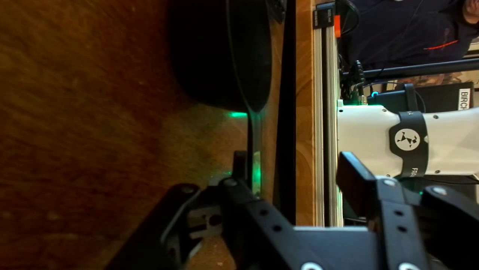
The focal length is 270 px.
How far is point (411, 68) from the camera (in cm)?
70.0
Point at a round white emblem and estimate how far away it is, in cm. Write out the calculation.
Pixel: (406, 138)
Edges: (407, 128), (407, 150)
Span in pixels = 150 - 128 = 22 px
True span ≈ 3.6 cm
Distance from the camera = focal length * true span / span in pixels = 270 * 3.6 / 22 = 44.2 cm
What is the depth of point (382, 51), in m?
1.26
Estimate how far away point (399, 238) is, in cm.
8.1
